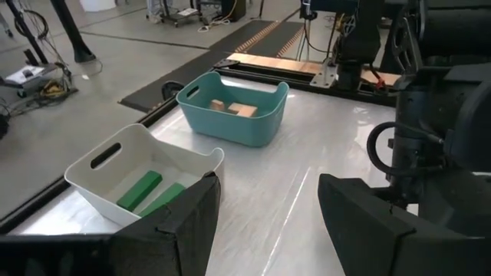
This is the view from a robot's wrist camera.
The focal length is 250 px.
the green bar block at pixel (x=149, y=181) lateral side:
left
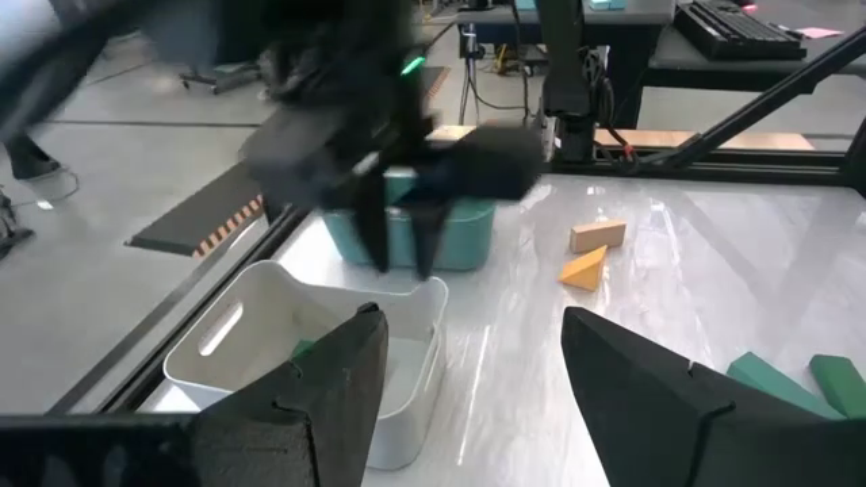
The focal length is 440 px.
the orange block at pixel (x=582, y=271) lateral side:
right
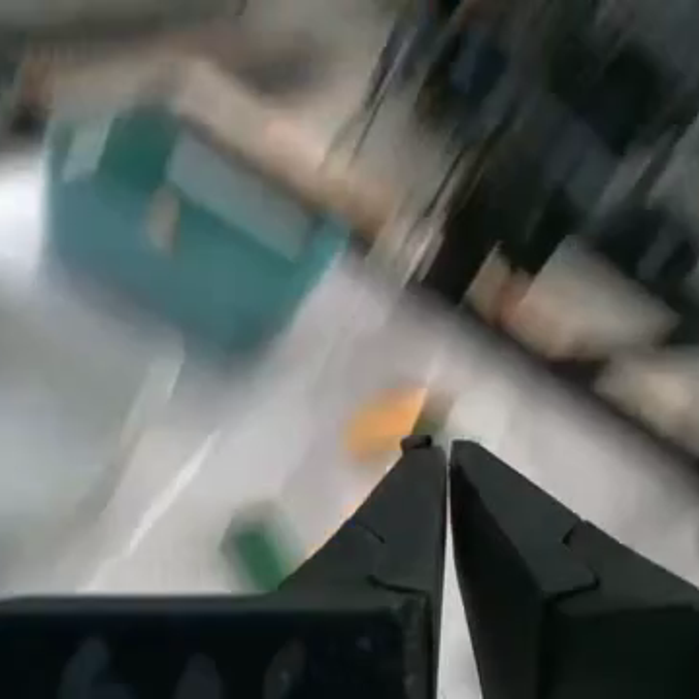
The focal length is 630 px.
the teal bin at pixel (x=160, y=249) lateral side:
left
